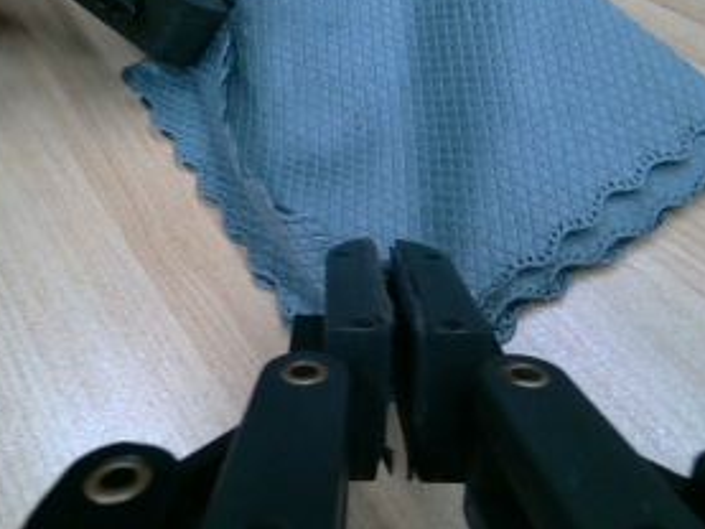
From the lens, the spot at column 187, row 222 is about 13.6 cm away.
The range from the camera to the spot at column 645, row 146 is 13.3 cm.
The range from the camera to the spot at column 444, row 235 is 11.3 cm.
